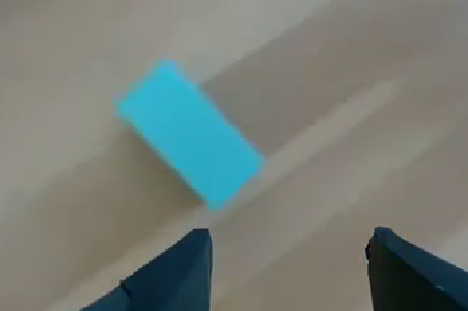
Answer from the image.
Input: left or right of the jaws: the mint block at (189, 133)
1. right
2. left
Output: 2
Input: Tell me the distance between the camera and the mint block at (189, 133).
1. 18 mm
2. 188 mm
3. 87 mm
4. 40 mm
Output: 2
